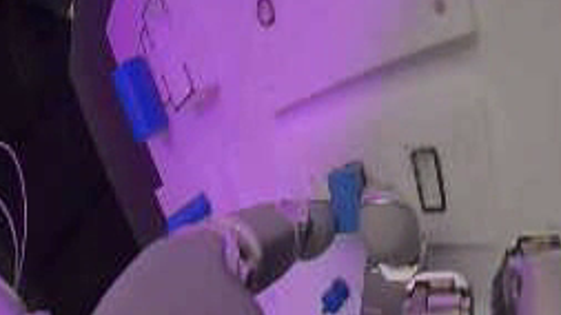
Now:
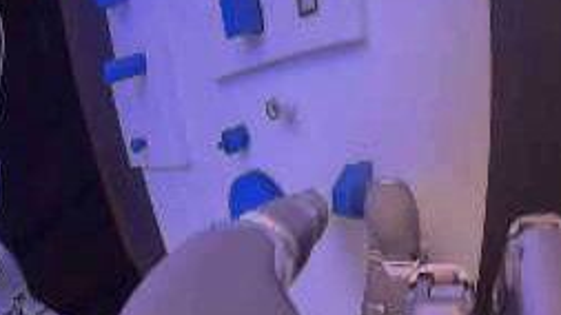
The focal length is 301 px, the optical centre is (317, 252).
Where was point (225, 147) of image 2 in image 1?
[328, 308]
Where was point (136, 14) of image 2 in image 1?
[182, 143]
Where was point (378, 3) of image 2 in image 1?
[510, 205]
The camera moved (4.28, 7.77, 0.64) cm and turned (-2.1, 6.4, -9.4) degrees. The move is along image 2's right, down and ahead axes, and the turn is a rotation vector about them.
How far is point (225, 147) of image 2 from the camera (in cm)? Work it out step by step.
Same point in image 1: (328, 308)
Lens distortion: too large to triangulate
Estimated depth ≈ 18.9 cm
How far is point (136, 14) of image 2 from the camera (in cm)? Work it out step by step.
Same point in image 1: (182, 143)
Lens distortion: too large to triangulate
Estimated depth ≈ 22.4 cm
